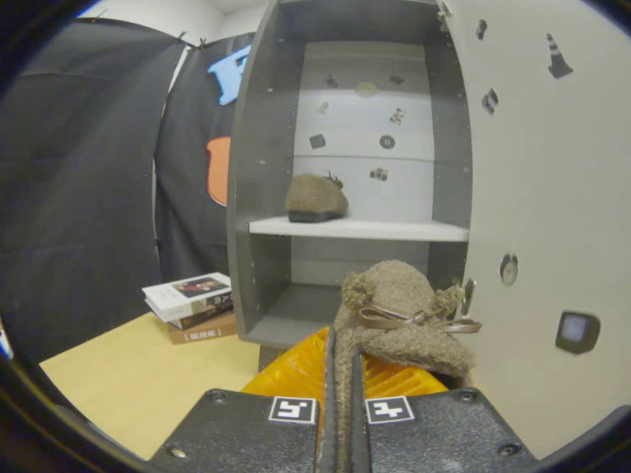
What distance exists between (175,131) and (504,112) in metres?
1.15

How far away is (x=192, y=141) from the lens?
0.91m

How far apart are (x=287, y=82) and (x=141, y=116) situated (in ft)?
2.56

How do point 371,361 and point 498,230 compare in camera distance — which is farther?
point 498,230

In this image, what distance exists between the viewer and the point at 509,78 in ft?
0.52

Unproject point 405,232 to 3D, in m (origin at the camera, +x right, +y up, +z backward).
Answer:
(0.129, 0.006, -0.357)

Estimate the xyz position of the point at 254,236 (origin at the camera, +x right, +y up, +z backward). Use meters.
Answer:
(-0.103, 0.001, -0.423)

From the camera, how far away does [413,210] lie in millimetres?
584

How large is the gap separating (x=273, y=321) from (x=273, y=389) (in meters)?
0.37

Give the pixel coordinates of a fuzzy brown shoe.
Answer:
[405, 313]

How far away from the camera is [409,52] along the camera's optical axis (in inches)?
20.21

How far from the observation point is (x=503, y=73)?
0.546 feet

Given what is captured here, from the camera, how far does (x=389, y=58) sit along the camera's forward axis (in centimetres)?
53.0

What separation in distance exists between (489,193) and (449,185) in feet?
0.65

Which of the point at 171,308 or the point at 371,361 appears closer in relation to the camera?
the point at 371,361

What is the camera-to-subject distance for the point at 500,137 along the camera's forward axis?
0.699ft

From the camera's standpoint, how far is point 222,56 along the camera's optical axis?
33.34 inches

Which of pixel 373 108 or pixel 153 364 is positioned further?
pixel 373 108
